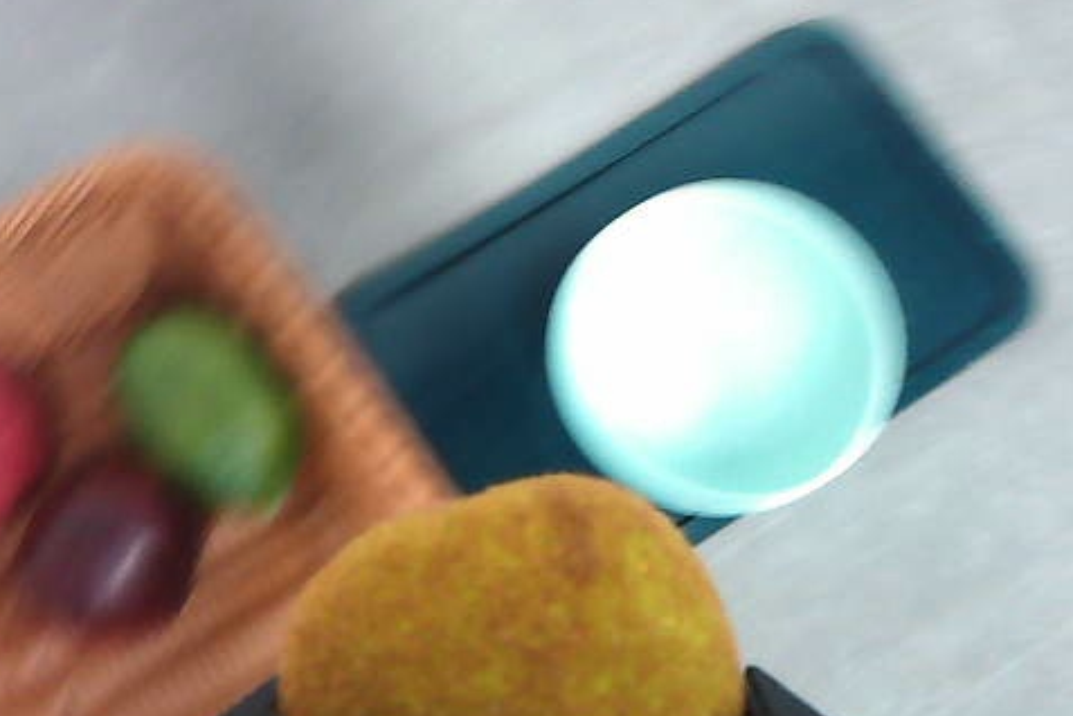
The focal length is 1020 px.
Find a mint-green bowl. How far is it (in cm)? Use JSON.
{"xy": [725, 341], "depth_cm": 42.2}
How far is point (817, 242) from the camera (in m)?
0.379
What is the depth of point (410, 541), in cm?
11.2
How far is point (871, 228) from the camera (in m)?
0.438
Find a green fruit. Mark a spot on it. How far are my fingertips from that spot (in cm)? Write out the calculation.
Where the fingertips would meet: at (529, 702), depth: about 12.3 cm
Green fruit: at (212, 410), depth: about 35.4 cm
Forward = object depth - fingertip depth = 35.4 - 12.3 = 23.1 cm
Right of the fingertips: about -10.8 cm
Down from the fingertips: about -4.6 cm
Total distance = sqrt(forward^2 + right^2 + down^2) = sqrt(23.1^2 + (-10.8)^2 + (-4.6)^2) = 25.9 cm
